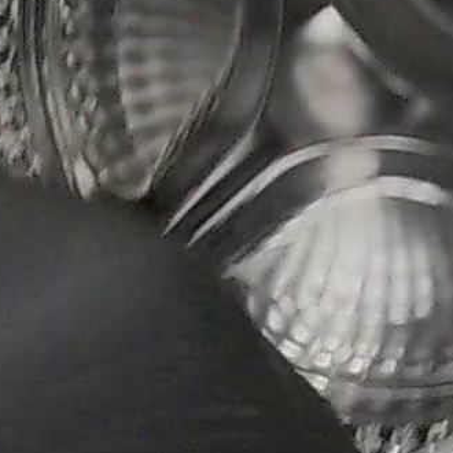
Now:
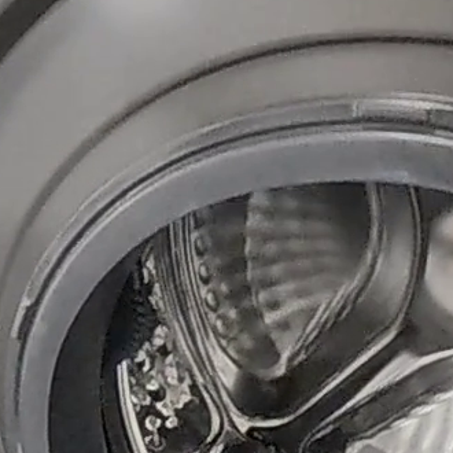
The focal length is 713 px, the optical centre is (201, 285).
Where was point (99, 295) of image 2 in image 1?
out of view
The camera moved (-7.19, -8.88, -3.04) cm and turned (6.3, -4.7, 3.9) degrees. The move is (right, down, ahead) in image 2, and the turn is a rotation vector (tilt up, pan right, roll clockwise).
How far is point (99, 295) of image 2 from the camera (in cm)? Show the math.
Match in image 1: out of view, so can't triangulate
Depth by eye ≈ 27.8 cm
